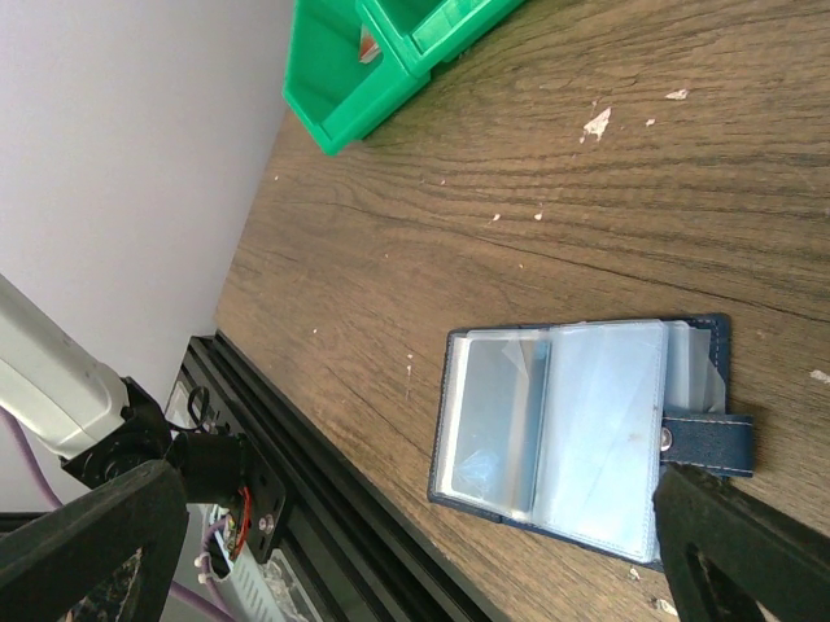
What distance separates the green tray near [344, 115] from the camera in millimetres? Roughly is fine.
=> 433 mm, roughly.
How far apart sideways are the gripper tips and the green tray, and in what direction in millimetres? Roughly is fine.
=> Probably 65 mm to the left.
camera view, up or down, to get the fingers pointed at the green tray
=> Up, toward the green tray.
